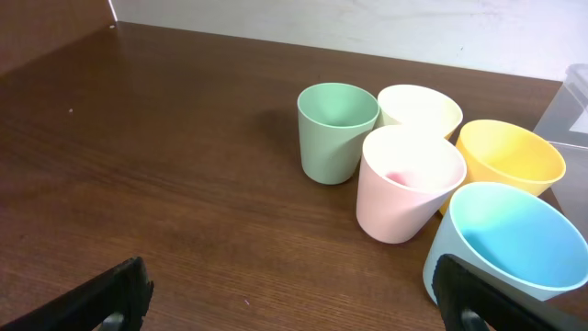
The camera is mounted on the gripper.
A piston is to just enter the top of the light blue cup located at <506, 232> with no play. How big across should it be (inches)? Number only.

2.8

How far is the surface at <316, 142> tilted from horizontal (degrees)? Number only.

82

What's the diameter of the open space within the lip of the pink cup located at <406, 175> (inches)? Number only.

2.7

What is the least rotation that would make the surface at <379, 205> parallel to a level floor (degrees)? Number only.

82

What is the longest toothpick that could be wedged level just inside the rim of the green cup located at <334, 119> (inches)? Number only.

2.6

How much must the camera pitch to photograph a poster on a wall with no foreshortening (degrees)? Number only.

44

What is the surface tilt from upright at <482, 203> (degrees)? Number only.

8

